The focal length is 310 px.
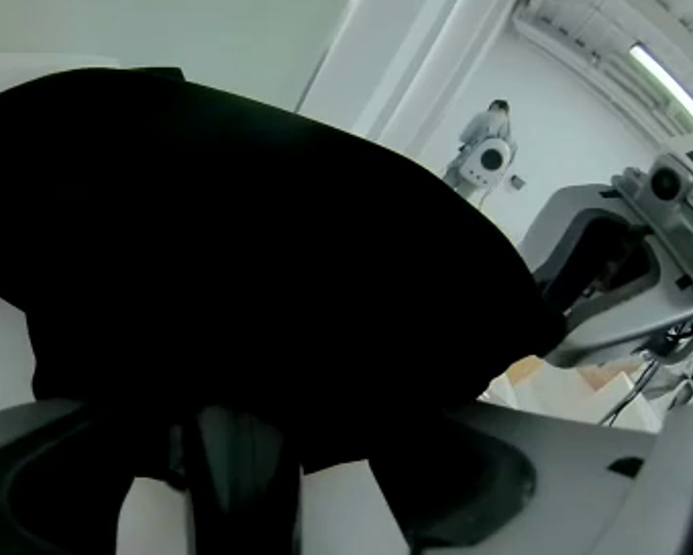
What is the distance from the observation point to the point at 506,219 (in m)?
4.097

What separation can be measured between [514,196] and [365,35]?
383.0 centimetres

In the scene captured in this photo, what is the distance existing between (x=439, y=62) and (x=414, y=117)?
366mm

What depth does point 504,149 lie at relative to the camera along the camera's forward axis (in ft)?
8.167

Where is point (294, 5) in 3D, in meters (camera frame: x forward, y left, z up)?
(0.565, 0.079, 0.640)

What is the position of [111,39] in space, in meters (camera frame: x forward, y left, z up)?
(0.266, 0.305, 0.334)

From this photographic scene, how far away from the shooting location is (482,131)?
2.567 m

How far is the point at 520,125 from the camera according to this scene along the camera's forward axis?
11.713 ft

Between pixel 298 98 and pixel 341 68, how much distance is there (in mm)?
172

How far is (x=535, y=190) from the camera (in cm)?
389.7

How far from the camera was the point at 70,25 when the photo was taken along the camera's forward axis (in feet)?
0.657

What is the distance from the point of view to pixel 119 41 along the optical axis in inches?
11.02

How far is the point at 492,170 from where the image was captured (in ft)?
8.539

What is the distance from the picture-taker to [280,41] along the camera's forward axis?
2.043 feet

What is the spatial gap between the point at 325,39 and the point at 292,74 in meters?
0.167

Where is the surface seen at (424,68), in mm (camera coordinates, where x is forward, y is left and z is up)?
(1664, -541, 1220)
